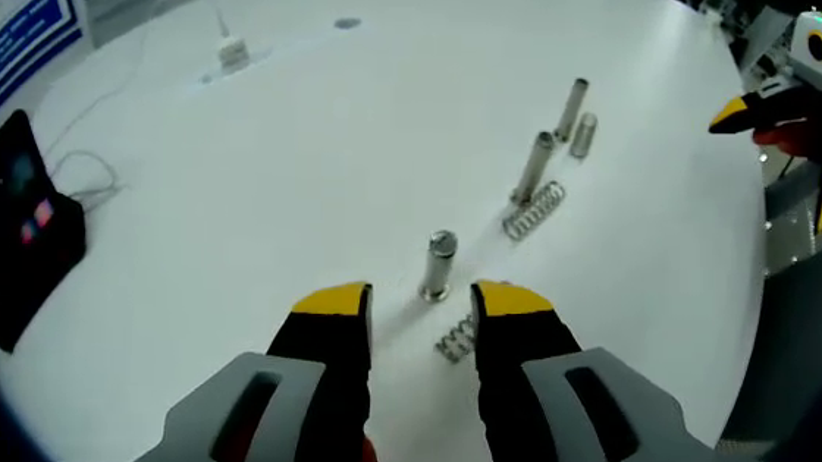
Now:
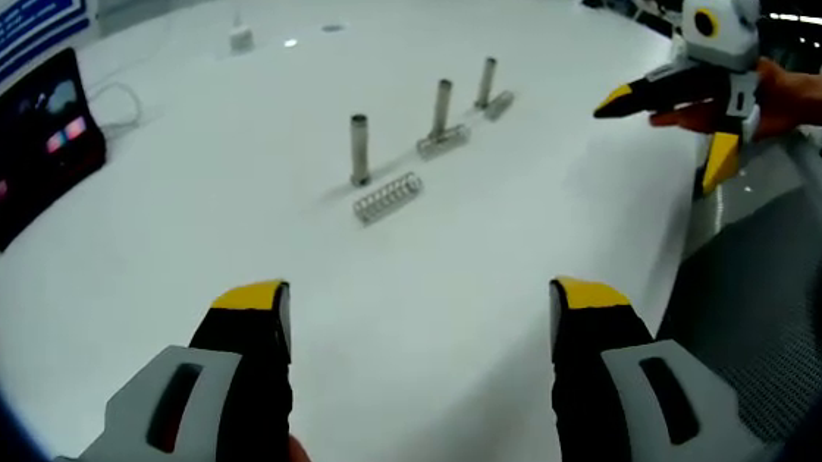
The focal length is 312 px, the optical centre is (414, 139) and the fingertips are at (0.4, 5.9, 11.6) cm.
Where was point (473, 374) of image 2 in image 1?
out of view
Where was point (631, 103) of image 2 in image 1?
[743, 119]
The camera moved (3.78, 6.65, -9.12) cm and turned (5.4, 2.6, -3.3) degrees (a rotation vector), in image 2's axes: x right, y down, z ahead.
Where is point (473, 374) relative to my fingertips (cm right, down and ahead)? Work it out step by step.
Same point in image 1: out of view, so can't triangulate
Depth ≈ 13.0 cm
Right of the camera ≈ 3.2 cm
Down from the camera ≈ 12.6 cm
From the fingertips = (right, down, depth) - fingertips = (3.2, 12.6, 13.0) - (0.4, 5.9, 11.6) = (2.8, 6.7, 1.4) cm
Would closing now pinch that exact spot? no
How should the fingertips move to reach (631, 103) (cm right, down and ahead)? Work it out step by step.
Same point in image 1: (743, 119)
Lens distortion: too large to triangulate
Depth ≈ 24.3 cm
Right of the camera ≈ 20.7 cm
Down from the camera ≈ -3.5 cm
From the fingertips = (right, down, depth) - fingertips = (20.7, -3.5, 24.3) - (0.4, 5.9, 11.6) = (20.3, -9.4, 12.7) cm
Would closing now pinch that exact spot? no
